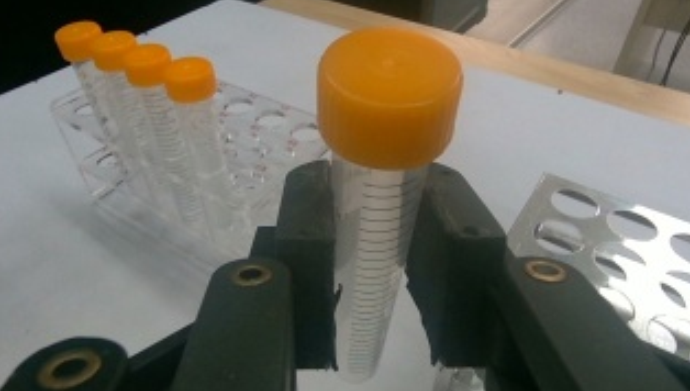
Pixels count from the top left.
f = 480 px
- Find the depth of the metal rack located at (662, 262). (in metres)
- The metal rack located at (662, 262) sits about 0.179 metres away.
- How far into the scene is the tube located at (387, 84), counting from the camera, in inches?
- 2.3 inches from the camera.
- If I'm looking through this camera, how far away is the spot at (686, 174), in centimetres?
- The camera is 33.0 centimetres from the spot at (686, 174).
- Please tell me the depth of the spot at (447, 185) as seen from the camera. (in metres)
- I'd say 0.089 metres.
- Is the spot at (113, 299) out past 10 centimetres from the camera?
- Yes
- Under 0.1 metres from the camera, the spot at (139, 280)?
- No
